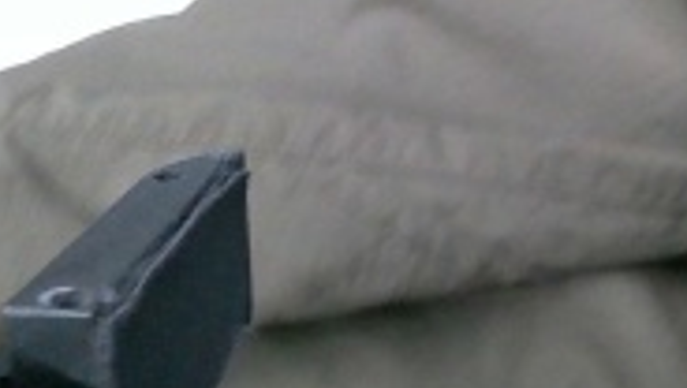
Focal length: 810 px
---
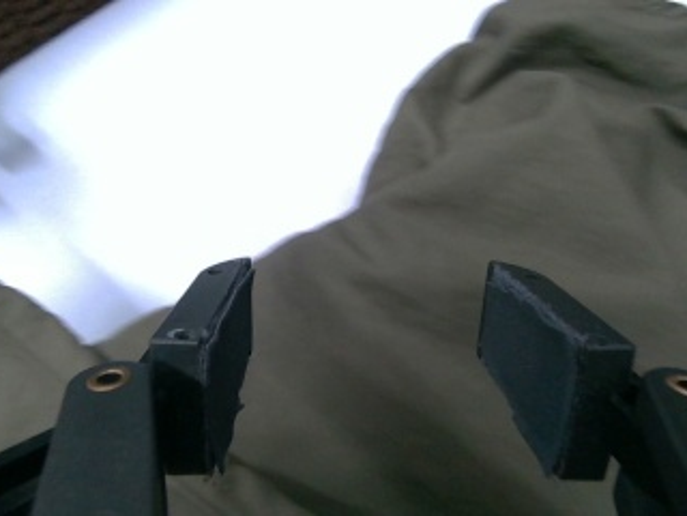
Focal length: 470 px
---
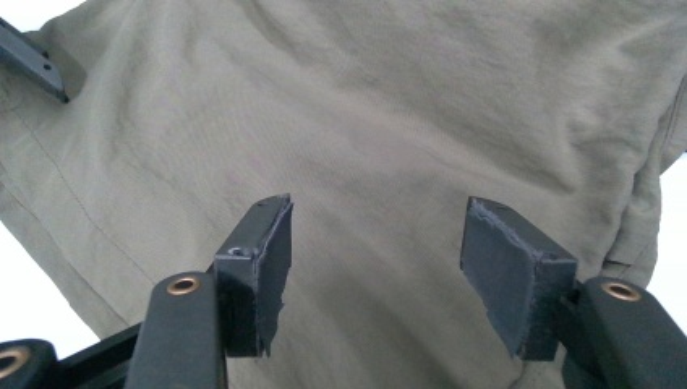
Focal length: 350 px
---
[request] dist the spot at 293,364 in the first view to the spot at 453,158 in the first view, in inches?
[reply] 2.5 in
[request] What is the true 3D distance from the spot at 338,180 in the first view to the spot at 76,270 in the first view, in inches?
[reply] 3.5 in
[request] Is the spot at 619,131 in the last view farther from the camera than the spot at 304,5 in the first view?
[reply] no
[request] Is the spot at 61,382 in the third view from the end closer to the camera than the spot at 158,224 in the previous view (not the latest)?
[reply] yes
